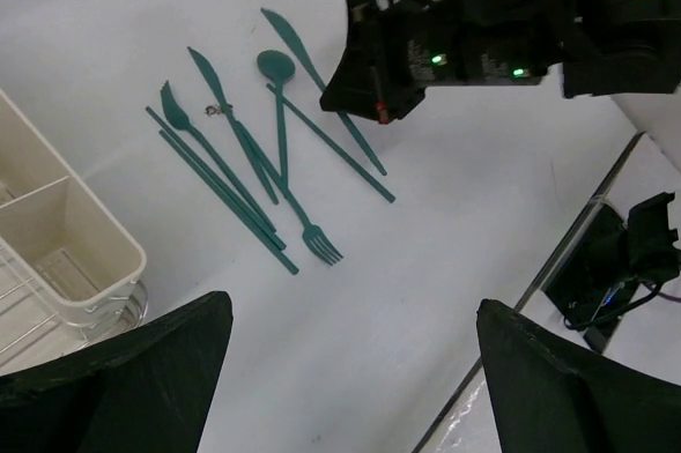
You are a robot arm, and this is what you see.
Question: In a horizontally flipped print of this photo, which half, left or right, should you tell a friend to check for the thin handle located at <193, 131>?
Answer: Right.

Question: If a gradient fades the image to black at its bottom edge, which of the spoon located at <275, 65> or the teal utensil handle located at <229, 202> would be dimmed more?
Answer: The teal utensil handle.

